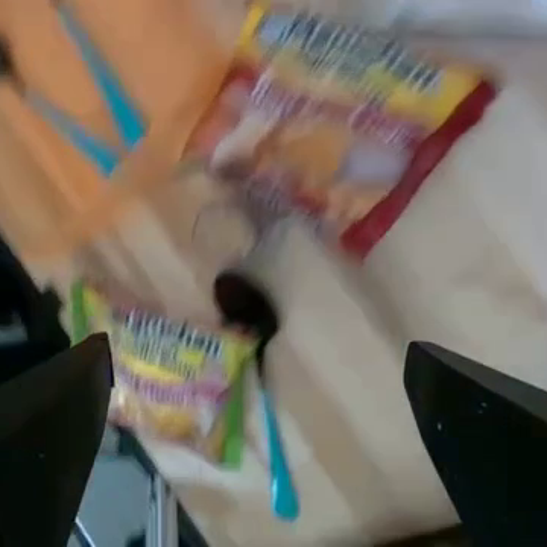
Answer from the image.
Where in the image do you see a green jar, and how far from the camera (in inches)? I don't see any green jar in this image.
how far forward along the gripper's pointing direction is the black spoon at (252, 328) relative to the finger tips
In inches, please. Approx. 8.1 in.
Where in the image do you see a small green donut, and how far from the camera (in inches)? I can't answer that: there isn't a small green donut in the photo.
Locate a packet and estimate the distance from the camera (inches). (347, 113), 9.0 in
